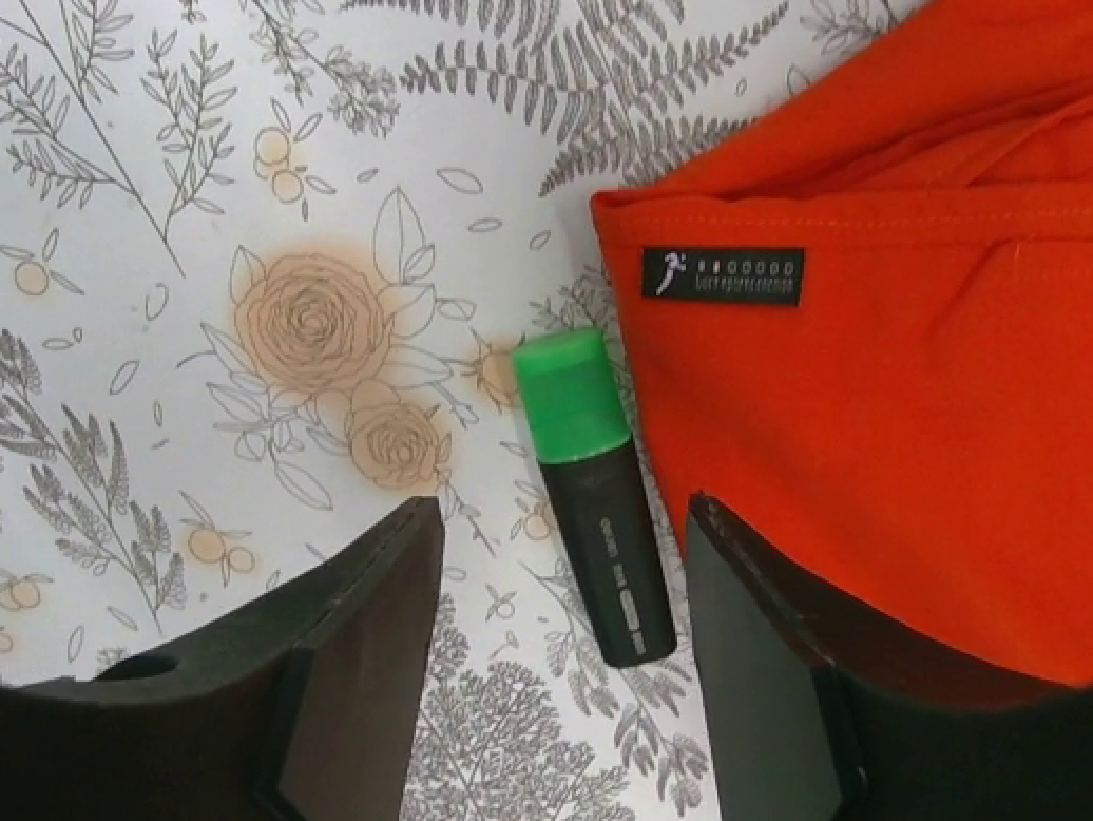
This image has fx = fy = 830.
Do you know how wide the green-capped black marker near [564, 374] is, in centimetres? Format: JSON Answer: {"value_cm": 2.6}
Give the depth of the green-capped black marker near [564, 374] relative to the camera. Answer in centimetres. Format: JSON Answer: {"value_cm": 22.0}
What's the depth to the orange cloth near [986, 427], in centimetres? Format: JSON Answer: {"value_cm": 20.5}
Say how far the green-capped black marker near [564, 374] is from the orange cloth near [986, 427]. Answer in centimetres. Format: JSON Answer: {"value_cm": 10.7}
